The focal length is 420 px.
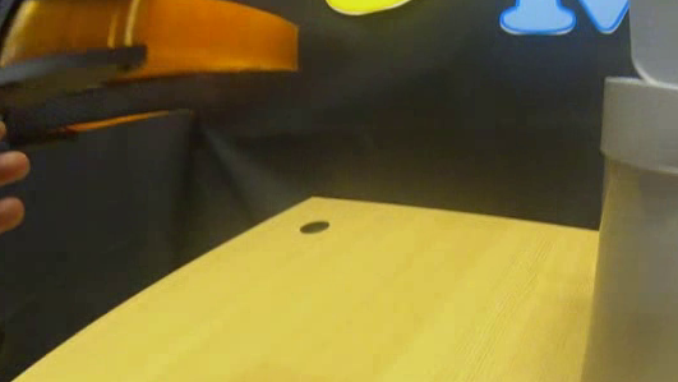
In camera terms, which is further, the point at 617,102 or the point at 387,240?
the point at 387,240

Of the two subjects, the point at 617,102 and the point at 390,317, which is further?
the point at 390,317

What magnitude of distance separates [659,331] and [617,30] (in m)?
0.508

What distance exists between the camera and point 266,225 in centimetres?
80.6

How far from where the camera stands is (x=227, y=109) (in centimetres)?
89.4

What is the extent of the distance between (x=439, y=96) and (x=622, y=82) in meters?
0.508

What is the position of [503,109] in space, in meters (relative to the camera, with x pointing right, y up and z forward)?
(0.240, 0.153, 0.589)

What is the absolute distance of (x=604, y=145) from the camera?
0.567ft

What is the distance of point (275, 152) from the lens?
34.18 inches

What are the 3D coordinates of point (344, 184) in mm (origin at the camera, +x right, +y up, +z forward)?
(10, 14, 822)

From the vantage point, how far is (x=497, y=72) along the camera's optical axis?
0.579m

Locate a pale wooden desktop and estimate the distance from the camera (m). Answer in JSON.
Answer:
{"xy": [312, 359], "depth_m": 0.389}

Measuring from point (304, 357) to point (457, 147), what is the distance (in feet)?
1.456

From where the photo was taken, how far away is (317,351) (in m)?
0.399

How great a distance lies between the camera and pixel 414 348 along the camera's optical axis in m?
0.369

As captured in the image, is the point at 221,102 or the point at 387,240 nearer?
the point at 387,240

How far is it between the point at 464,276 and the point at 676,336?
0.339m

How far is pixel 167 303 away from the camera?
59.1 cm
